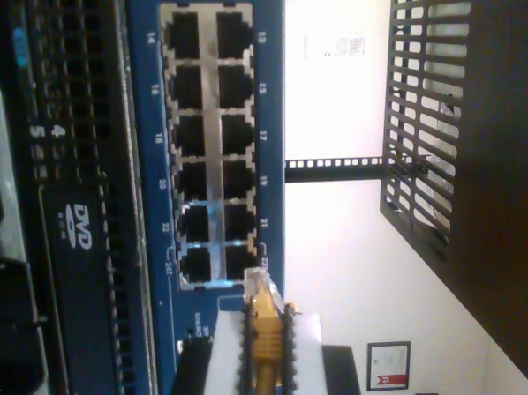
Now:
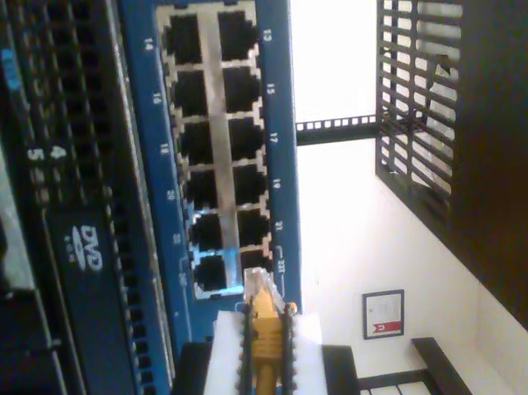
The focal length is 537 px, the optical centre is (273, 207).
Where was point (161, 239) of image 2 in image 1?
[150, 226]
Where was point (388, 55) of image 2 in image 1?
[397, 94]
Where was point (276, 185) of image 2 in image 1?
[263, 182]
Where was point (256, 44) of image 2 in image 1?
[251, 45]
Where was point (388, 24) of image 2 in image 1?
[399, 64]
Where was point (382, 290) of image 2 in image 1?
[388, 341]
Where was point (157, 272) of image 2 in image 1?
[144, 258]
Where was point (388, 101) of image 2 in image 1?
[395, 140]
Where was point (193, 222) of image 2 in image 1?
[182, 213]
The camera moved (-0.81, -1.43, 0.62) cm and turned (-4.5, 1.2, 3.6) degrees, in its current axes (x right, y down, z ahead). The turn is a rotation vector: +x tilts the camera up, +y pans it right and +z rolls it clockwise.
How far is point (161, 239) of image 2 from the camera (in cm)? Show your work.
In image 1: (150, 226)
Lens distortion: small
Corrected for the turn = (150, 226) rotated by (4.5, -1.2, -3.6) degrees = (138, 192)
Shift in y = 192 - 239 = -47 px
Pixels from centre = 192 - 207 = -15 px
Depth = (focal length * move down - pixels from centre * move ahead) / shift = (537 * (-1.43) - (-15) * 0.62) / (-47) = (-767.91 - (-9.3)) / (-47) = -758.61 / (-47) = 16.1 cm
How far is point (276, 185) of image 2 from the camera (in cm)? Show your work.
In image 1: (263, 182)
Lens distortion: small
Corrected for the turn = (263, 182) rotated by (4.5, -1.2, -3.6) degrees = (249, 141)
Shift in y = 141 - 185 = -44 px
Pixels from centre = 141 - 207 = -66 px
Depth = (focal length * move down - pixels from centre * move ahead) / shift = (537 * (-1.43) - (-66) * 0.62) / (-44) = (-767.91 - (-40.92)) / (-44) = -726.99 / (-44) = 16.5 cm
